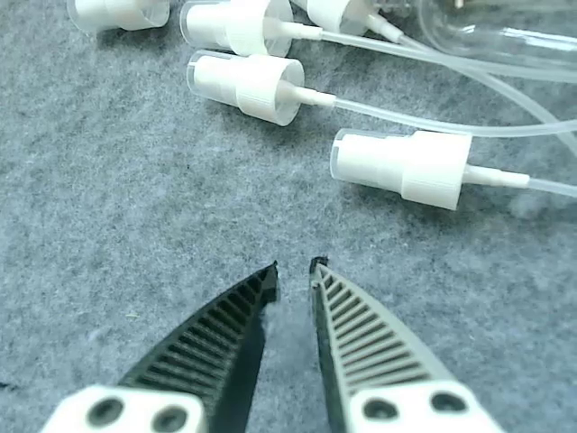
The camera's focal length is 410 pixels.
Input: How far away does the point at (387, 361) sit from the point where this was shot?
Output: Around 9.2 cm
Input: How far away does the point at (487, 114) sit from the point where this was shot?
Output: Around 13.5 cm
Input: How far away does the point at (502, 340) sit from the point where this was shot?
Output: Around 12.4 cm
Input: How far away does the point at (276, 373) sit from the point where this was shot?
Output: Around 14.4 cm
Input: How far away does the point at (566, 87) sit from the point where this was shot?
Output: Around 12.9 cm
